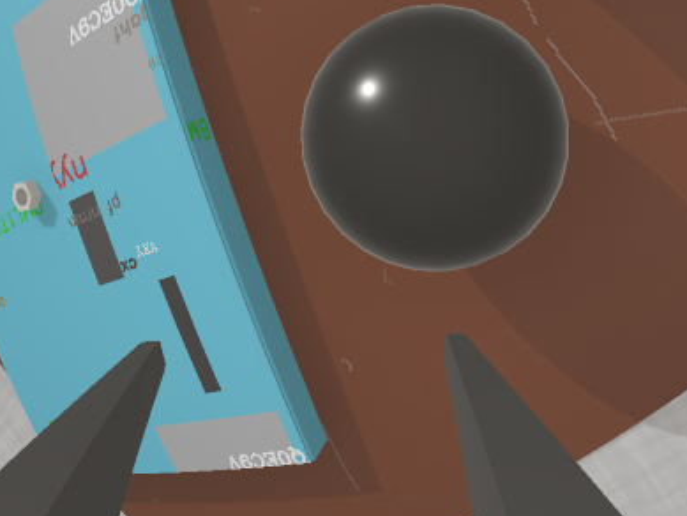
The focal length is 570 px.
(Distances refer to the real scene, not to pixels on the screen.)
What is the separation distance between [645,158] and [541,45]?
0.130 ft

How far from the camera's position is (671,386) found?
14.3 centimetres

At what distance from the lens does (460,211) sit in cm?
9.6

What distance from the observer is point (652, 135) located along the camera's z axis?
0.421ft

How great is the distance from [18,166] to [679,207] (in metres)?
0.208

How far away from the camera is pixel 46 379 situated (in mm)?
201

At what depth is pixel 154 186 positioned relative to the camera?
0.161 metres

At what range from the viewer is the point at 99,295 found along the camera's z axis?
17.9 cm

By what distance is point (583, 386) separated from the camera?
15.2 cm

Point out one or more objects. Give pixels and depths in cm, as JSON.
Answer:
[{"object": "nut", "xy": [27, 195], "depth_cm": 17.2}, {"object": "ball", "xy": [435, 138], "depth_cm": 9.1}, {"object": "book", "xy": [112, 204], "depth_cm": 16.7}]

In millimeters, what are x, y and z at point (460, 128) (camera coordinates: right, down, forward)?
(19, -21, 90)

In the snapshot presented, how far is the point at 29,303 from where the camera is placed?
193 millimetres

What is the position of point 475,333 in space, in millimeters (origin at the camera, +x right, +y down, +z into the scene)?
(37, 21, 158)
